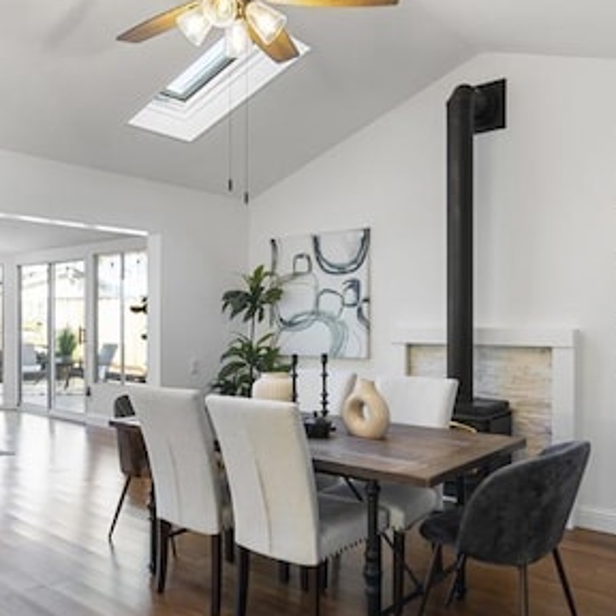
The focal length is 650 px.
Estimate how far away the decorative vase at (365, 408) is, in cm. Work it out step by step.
Endpoints: (365, 378), (365, 438)
Physical span ≈ 27.5 cm
Apparent span = 438 − 378 = 60 px
Distance = focal length × physical span ÷ apparent span = 650 × 27.5 ÷ 60 = 297.9 cm
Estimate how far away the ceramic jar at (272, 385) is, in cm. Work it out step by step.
Endpoints: (251, 387), (293, 387)
Physical span ≈ 20.0 cm
Apparent span = 293 − 251 = 42 px
Distance = focal length × physical span ÷ apparent span = 650 × 20.0 ÷ 42 = 309.5 cm
